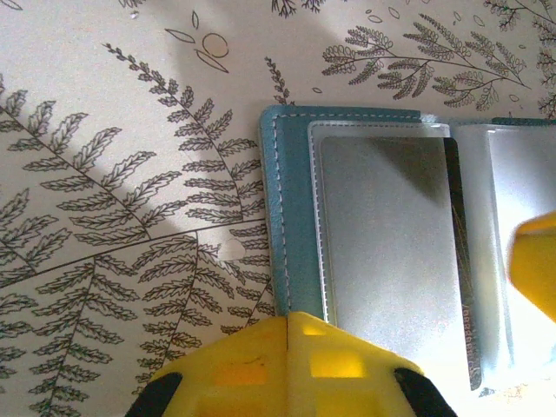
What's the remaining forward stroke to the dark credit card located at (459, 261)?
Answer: 1.2 in
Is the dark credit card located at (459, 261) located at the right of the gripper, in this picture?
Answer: yes
